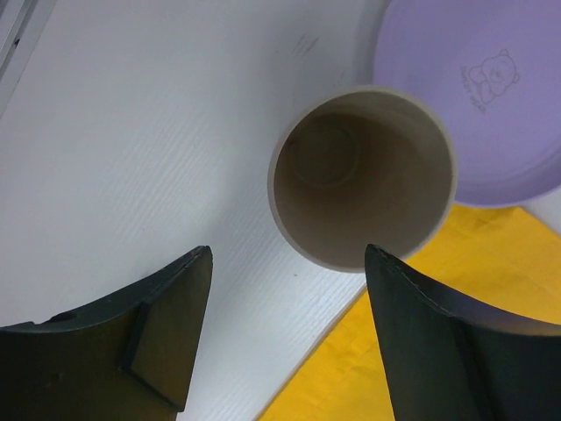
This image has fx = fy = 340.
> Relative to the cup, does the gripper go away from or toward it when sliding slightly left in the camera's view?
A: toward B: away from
B
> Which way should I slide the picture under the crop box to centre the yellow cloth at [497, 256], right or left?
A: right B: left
B
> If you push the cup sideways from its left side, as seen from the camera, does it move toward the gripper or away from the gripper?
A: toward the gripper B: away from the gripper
B
